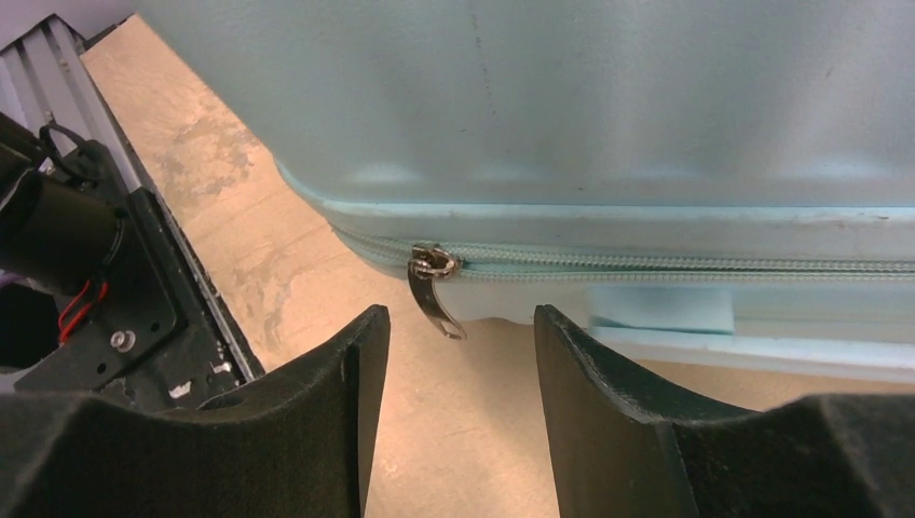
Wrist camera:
Is the zipper track at pixel <702, 264> closer to the image's left edge than to its right edge?
No.
If the arm must grab whichever item is horizontally nearer the left edge of the image, which does it take, the zipper track at pixel <702, 264> or the luggage at pixel <541, 130>?
The luggage.
Which of the zipper track at pixel <702, 264> or the luggage at pixel <541, 130> would a wiper moving upward from the image's bottom border reach sooner?
The zipper track.
